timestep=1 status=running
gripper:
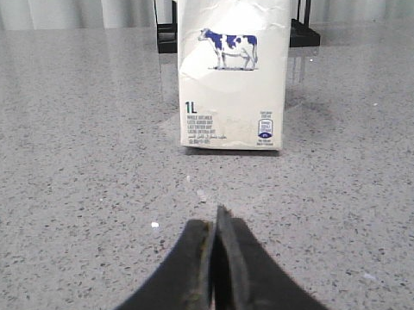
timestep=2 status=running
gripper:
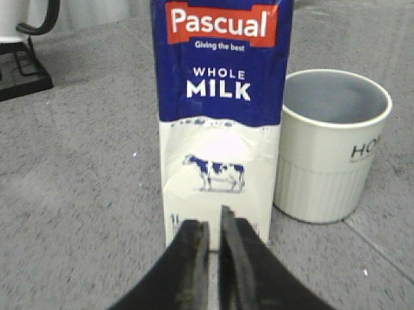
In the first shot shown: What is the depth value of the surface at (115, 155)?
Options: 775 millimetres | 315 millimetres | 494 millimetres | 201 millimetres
315 millimetres

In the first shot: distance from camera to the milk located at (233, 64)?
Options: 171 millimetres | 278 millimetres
278 millimetres

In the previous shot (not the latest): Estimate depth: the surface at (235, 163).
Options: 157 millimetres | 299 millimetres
299 millimetres

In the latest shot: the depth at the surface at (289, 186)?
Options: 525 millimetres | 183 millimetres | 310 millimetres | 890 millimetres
310 millimetres

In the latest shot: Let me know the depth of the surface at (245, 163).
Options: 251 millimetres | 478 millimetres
251 millimetres

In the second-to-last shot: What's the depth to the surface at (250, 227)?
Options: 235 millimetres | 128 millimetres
235 millimetres

